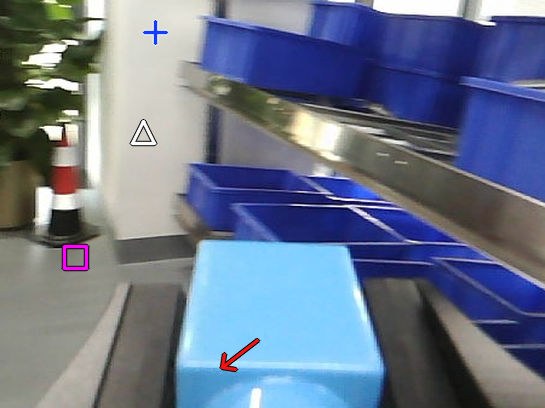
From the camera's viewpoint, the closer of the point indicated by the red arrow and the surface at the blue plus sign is the point indicated by the red arrow.
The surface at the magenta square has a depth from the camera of 9.5 ft.
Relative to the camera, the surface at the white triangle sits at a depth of 8.4 ft.
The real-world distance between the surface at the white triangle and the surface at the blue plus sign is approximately 1.4 ft.
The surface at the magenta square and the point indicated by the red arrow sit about 9.7 ft from each other.
